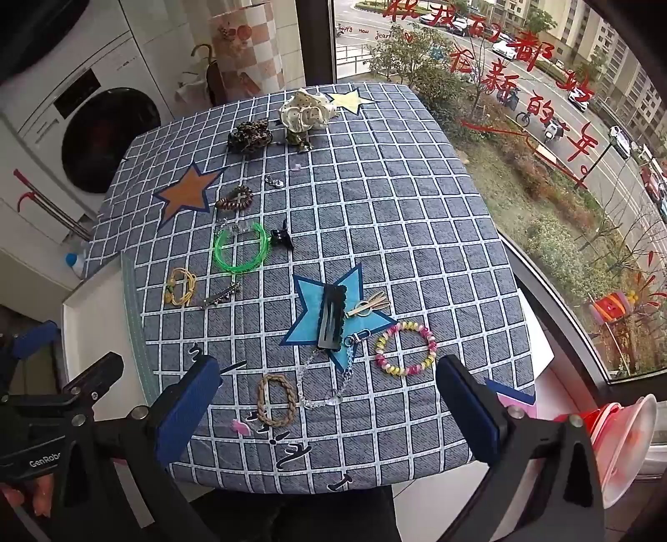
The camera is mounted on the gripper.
Q1. What's the camera's distance to the spot at pixel (x=403, y=204)?
(A) 169 millimeters
(B) 355 millimeters
A1. B

Q2. From the camera, how far is the spot at pixel (x=376, y=218)?
(A) 349 millimeters
(B) 2575 millimeters
(C) 1322 millimeters
(D) 679 millimeters
A2. A

Q3. Work out whether the spot at pixel (x=158, y=395) or the spot at pixel (x=219, y=230) is the more distant one.
(A) the spot at pixel (x=158, y=395)
(B) the spot at pixel (x=219, y=230)
A3. B

Q4. Give me the range from the camera to the spot at pixel (x=260, y=364).
(A) 82 millimeters
(B) 287 millimeters
(C) 154 millimeters
A4. B

